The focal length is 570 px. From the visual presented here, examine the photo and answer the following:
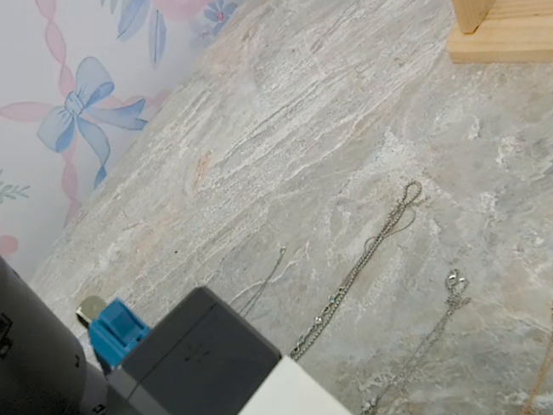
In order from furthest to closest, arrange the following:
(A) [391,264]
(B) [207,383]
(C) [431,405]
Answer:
(A) [391,264], (C) [431,405], (B) [207,383]

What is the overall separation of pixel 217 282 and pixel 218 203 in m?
0.106

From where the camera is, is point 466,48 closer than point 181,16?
Yes

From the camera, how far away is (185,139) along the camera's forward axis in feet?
2.429

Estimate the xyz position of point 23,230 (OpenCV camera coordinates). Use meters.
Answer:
(-0.365, 0.031, 0.812)

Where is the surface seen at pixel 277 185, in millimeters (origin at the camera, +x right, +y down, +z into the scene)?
(-1, -19, 569)

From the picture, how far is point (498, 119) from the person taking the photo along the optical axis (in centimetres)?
46.3

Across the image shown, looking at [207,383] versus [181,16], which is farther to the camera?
[181,16]

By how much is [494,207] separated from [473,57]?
0.536 feet

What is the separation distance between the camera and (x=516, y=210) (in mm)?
400

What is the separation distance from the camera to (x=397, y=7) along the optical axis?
65.2cm

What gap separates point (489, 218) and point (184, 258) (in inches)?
11.93

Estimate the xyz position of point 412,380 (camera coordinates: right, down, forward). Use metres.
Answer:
(0.086, 0.103, 0.363)

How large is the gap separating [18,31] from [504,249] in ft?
2.239

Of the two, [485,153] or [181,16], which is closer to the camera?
[485,153]

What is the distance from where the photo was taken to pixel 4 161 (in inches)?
30.78

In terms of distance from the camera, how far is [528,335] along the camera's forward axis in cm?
34.0

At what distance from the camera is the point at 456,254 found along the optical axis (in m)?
0.404

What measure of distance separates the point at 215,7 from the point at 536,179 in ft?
2.339

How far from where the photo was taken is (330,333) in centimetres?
42.1

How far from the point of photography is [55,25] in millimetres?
808

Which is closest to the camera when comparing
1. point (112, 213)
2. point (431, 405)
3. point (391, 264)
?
point (431, 405)

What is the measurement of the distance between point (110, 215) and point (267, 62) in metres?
0.272
